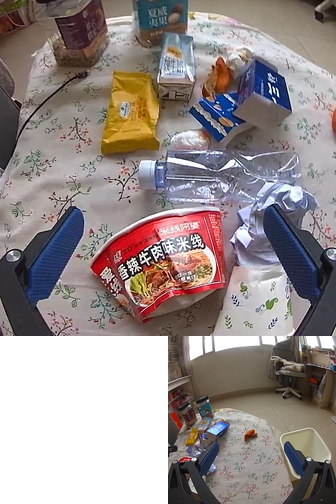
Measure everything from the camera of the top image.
the red instant-noodle bowl at (x=167, y=263)/the floral table at (x=52, y=167) farther from lens: the floral table
the yellow packet at (x=131, y=112) - width: 2.8 inches
point-to-point distance the white paper cup at (x=254, y=308)–the milk carton at (x=176, y=66): 12.5 inches
